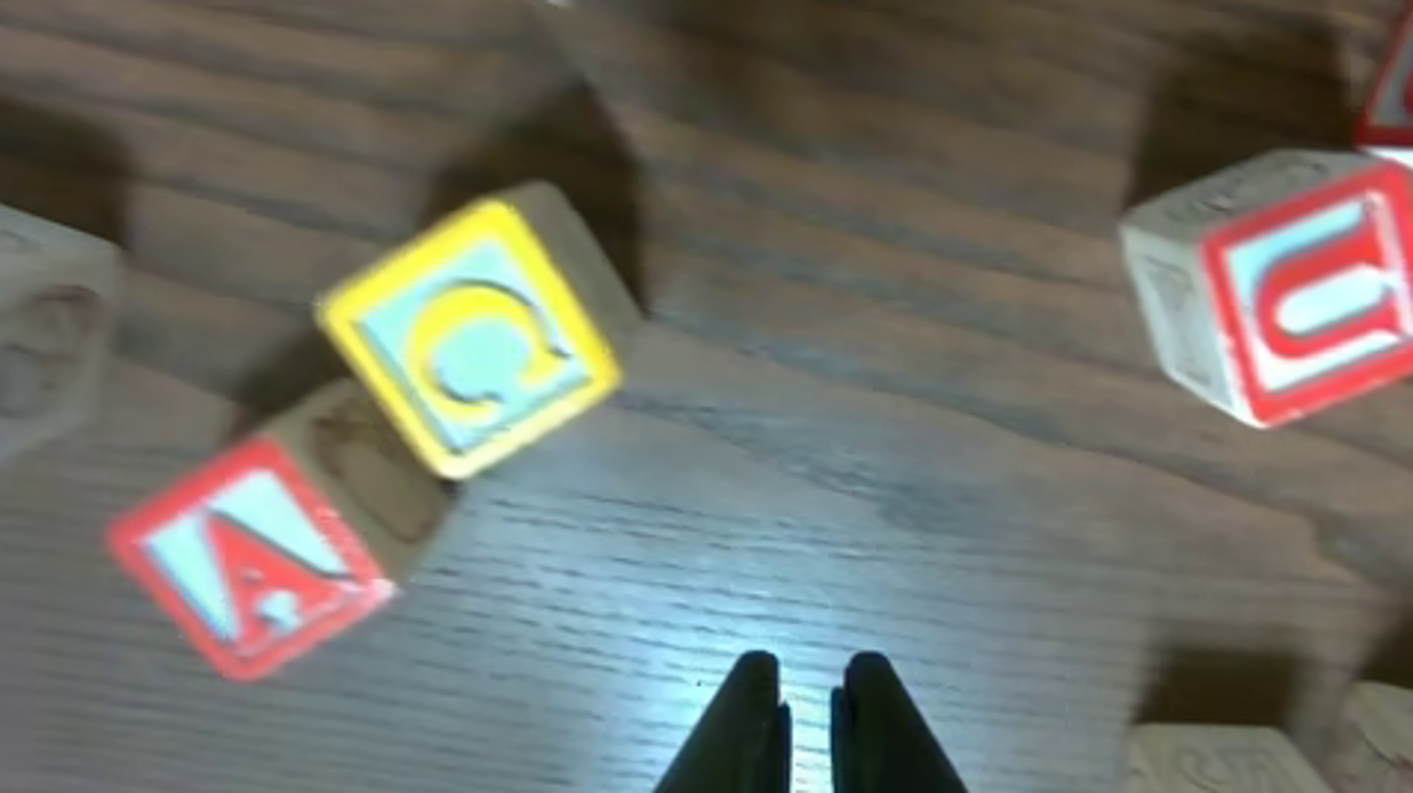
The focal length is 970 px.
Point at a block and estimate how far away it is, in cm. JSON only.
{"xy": [1280, 250], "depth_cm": 13.0}
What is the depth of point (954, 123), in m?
0.15
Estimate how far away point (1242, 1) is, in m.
0.15
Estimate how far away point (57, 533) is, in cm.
16.4
